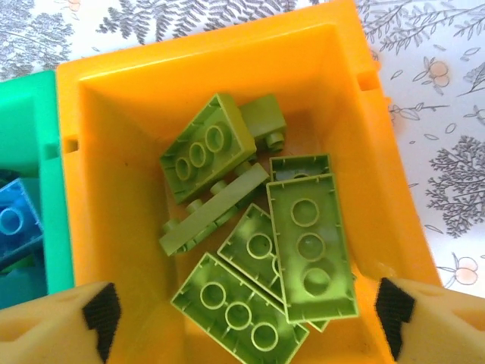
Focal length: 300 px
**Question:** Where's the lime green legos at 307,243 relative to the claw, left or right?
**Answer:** right

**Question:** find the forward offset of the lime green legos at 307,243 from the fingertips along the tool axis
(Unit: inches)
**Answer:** 1.6 in

